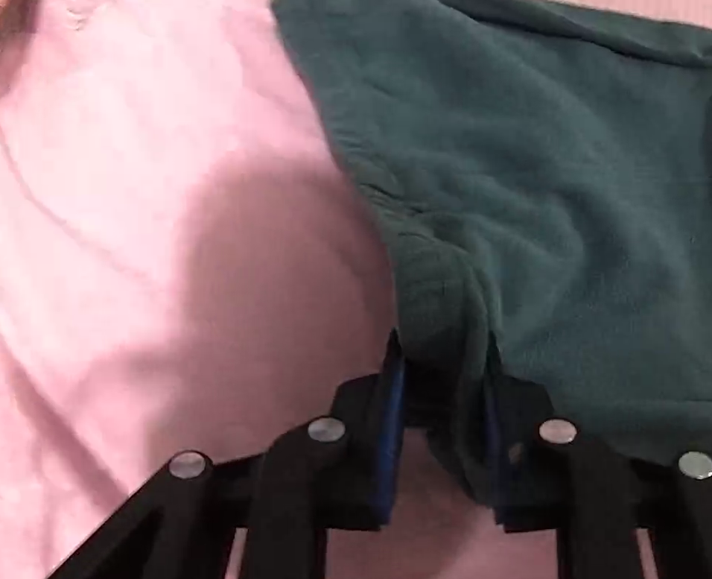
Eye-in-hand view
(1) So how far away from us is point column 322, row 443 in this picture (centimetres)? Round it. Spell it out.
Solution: eight centimetres
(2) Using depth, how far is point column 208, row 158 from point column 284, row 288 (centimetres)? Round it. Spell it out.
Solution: six centimetres
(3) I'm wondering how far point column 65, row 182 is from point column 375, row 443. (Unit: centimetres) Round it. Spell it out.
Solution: sixteen centimetres
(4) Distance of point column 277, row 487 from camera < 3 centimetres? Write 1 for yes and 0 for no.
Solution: 0
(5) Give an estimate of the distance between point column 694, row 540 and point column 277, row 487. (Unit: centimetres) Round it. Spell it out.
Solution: seven centimetres
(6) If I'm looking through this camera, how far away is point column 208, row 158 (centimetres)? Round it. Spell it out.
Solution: seventeen centimetres
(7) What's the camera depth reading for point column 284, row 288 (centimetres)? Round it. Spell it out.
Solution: fifteen centimetres
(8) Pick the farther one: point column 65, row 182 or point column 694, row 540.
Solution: point column 65, row 182
